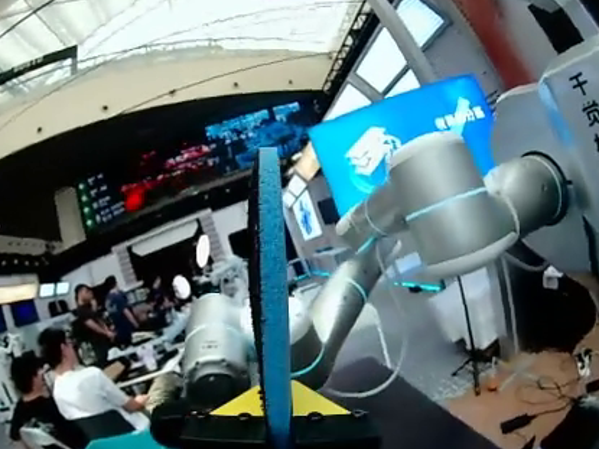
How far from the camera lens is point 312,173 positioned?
7064 mm

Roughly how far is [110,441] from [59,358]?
0.841 meters

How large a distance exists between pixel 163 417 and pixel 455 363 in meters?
2.302

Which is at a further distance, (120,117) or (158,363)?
(120,117)

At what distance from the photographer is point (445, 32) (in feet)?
6.888

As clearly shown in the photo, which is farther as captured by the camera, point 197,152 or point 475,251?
point 197,152

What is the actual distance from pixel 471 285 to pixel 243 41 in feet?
18.414

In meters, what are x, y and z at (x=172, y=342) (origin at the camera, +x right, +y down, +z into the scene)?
(-1.288, 1.172, 2.730)

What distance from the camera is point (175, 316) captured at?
12.462 feet

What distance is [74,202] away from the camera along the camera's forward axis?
6.001 m

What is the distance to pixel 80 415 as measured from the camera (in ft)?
3.271

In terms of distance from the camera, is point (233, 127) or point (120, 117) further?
point (233, 127)

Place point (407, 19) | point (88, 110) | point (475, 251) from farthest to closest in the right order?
1. point (88, 110)
2. point (407, 19)
3. point (475, 251)

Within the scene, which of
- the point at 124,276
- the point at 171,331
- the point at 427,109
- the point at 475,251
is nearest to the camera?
the point at 475,251

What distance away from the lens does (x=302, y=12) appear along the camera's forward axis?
4.458 m

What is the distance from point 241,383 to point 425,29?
305.7 cm

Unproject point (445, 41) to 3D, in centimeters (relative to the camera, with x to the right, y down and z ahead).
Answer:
(130.5, -169.4, 216.4)

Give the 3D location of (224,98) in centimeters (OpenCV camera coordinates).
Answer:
(-156.5, -274.4, 606.4)

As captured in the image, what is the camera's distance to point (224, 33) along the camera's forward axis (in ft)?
15.823

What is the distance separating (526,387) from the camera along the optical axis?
1246 mm

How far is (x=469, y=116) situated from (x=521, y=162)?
4.185 feet

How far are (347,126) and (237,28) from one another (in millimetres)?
4607

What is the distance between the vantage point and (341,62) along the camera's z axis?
5304 mm
